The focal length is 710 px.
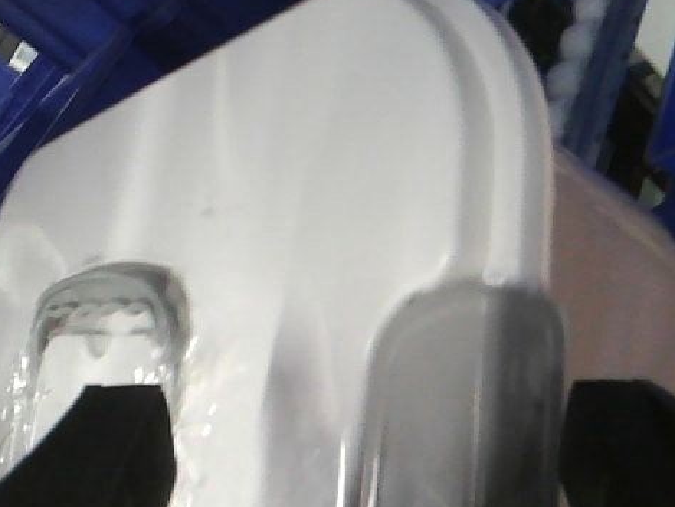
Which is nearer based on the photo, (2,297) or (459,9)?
(459,9)

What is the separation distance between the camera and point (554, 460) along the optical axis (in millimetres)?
120

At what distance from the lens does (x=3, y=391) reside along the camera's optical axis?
0.260 m

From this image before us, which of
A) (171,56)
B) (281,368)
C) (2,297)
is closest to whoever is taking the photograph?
(281,368)

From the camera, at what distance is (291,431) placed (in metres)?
0.150

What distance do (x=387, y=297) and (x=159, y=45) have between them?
73.4 cm

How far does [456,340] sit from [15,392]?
0.179 metres

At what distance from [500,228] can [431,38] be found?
0.158ft

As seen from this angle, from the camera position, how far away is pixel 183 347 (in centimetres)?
18.5

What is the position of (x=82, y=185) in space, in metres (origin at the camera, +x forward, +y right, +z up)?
(0.269, -0.095, 0.026)

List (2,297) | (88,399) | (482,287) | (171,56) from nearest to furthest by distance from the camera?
1. (88,399)
2. (482,287)
3. (2,297)
4. (171,56)

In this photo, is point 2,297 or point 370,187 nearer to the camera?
point 370,187

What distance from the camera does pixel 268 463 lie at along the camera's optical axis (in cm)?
15.3

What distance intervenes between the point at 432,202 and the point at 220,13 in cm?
71.6

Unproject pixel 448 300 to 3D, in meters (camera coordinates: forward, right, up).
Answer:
(0.130, 0.020, -0.009)

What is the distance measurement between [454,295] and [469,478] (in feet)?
0.103

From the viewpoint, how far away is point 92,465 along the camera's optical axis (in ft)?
0.290

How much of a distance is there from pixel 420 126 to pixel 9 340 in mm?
199

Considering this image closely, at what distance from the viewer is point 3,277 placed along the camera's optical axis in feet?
0.999

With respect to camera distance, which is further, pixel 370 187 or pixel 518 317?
pixel 370 187

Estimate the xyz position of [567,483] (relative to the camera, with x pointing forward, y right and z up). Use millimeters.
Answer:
(112, 36, -36)

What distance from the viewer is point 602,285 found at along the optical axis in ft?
0.580

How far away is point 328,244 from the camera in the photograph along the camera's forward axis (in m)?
0.156
